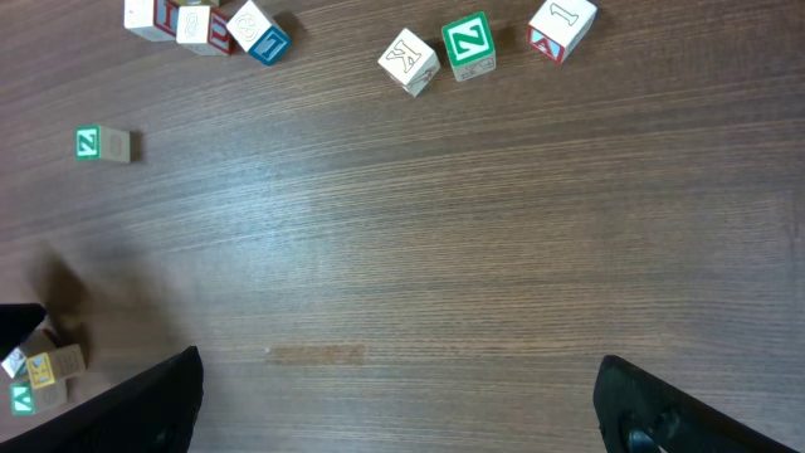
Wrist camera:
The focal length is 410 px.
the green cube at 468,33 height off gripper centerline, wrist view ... up 3.0 inches
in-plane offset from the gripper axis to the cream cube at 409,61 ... right 0.2 inches and up 2.3 inches
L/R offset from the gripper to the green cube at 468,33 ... right 1.8 inches
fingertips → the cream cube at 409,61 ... 9.4 inches
